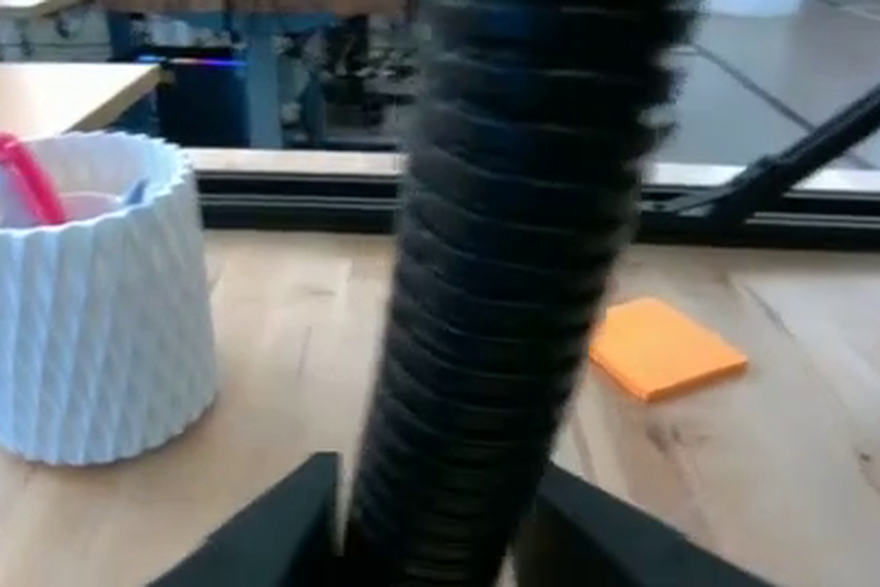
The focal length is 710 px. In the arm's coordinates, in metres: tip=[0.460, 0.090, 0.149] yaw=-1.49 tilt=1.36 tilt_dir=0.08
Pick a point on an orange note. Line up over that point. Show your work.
Orange note: at (664, 349)
Going straight down, the gripper lands: below the picture
Offset right in the picture ~ 0.161 m
Offset up in the picture ~ 0.270 m
Picture right, in the arm's axes = (cos(yaw), sin(yaw)) = (cos(-1.49), sin(-1.49)) = (0.081, -0.997)
Picture up, in the arm's axes = (-sin(yaw), cos(yaw)) = (0.997, 0.081)
Move = offset right * picture right + offset up * picture up = 0.161 * (0.081, -0.997) + 0.270 * (0.997, 0.081) = (0.282, -0.139) m
Goal = tip + move = (0.460, 0.090) + (0.282, -0.139) = (0.742, -0.049) m
Length of the move = sqrt(0.282**2 + (-0.139)**2) = 0.314 m
Lined up to begin with (within 0.02 m)? 0.314 >= 0.02, so no
